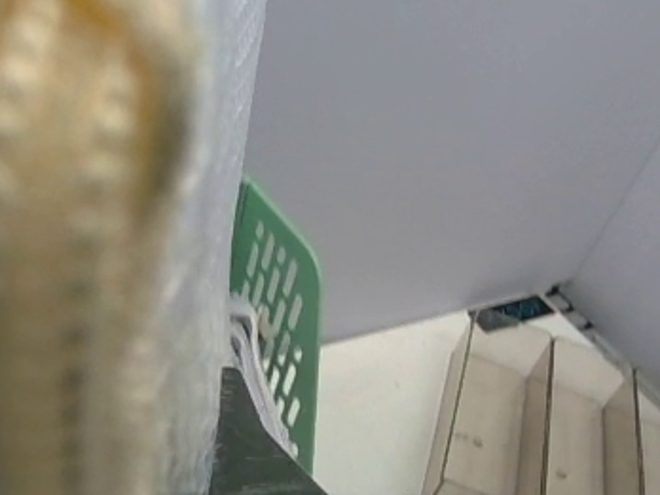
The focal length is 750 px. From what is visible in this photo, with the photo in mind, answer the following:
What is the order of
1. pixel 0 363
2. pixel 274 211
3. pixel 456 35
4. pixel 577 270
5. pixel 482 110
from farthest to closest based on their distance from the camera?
pixel 577 270 → pixel 482 110 → pixel 456 35 → pixel 274 211 → pixel 0 363

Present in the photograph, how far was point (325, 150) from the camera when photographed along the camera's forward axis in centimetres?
58.1

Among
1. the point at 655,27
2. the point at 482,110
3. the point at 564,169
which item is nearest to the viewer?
the point at 482,110

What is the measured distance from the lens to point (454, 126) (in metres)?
0.643

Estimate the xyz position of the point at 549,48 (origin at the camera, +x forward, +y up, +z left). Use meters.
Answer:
(0.644, 0.160, -0.175)

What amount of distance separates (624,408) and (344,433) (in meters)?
0.275

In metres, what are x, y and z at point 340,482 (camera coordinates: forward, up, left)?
(0.624, -0.199, -0.009)

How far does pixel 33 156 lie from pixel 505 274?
83.6cm

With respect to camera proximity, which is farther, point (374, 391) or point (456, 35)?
point (374, 391)

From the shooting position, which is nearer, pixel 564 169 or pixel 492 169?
pixel 492 169

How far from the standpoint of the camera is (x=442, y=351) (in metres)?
0.783

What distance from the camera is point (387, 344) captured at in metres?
0.770

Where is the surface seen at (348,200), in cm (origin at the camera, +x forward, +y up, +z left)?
(63.3, 3.9, -1.3)

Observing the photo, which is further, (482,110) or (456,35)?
(482,110)

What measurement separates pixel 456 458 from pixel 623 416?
0.583 ft

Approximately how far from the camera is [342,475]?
0.630 m

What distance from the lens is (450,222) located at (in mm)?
734

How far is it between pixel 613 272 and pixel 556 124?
0.261 m

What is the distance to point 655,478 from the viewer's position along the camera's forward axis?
72.0 centimetres

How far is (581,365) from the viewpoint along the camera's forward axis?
2.617 ft

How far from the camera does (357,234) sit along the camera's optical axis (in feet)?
2.203

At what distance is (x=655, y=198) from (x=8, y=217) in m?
0.885

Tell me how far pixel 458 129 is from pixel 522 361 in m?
0.277
